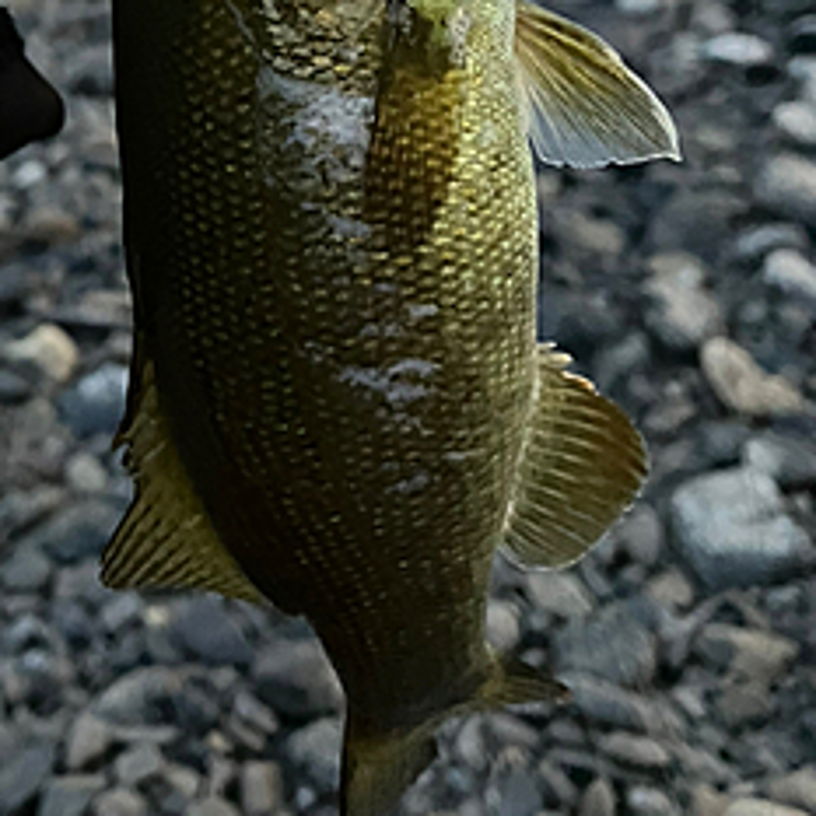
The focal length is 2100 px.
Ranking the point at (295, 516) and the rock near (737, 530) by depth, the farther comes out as the rock near (737, 530).
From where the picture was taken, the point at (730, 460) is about 0.88 meters away.
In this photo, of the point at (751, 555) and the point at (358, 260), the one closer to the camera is the point at (358, 260).
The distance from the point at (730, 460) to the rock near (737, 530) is 0.04 meters.
